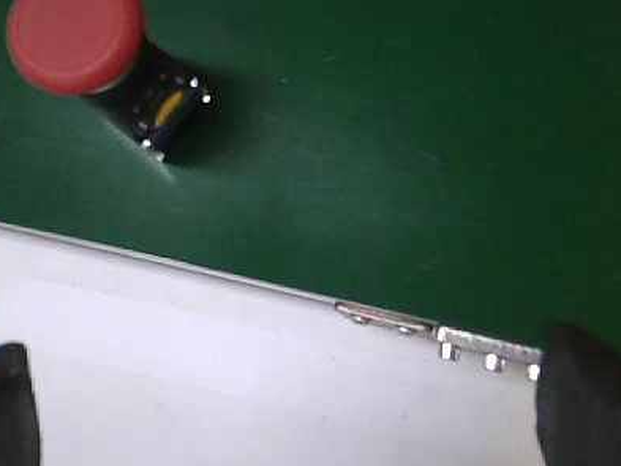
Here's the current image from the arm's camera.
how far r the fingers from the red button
roughly 14.1 cm
